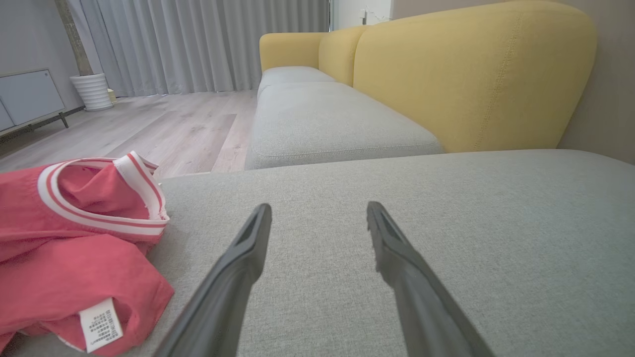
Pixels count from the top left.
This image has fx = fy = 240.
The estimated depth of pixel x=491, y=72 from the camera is 22.8 inches.
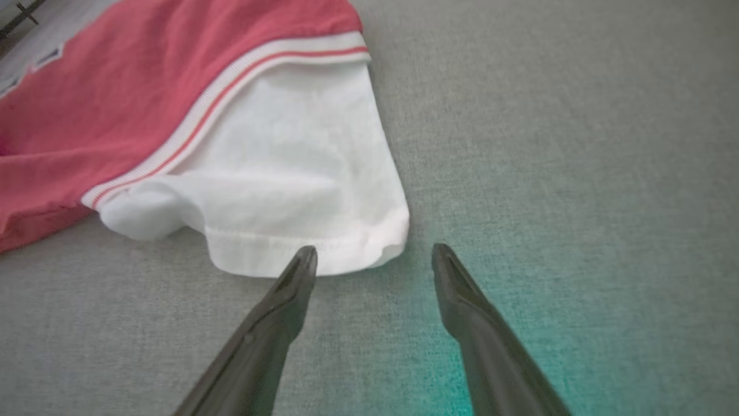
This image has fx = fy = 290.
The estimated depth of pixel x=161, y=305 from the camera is 4.9 inches.
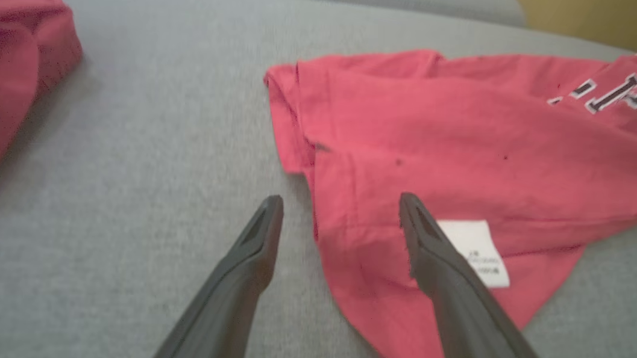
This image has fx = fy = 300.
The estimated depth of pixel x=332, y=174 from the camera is 4.9 inches.
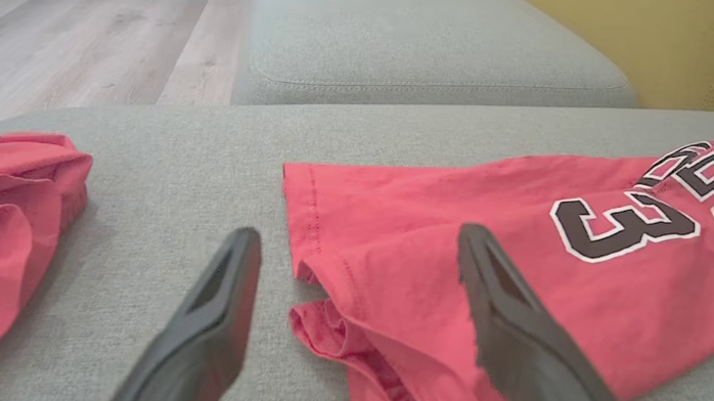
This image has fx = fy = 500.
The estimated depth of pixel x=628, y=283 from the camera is 9.8 inches.
